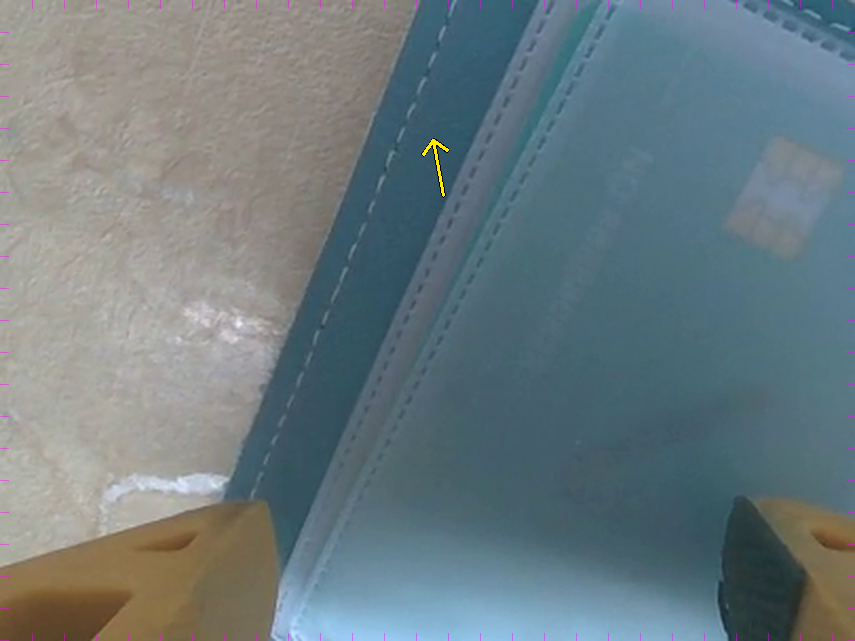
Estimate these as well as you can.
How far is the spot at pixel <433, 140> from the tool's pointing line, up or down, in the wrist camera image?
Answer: Up 1.6 inches
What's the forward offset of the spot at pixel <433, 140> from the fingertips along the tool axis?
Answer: About 0.8 inches
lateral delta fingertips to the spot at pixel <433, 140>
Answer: Left 0.3 inches
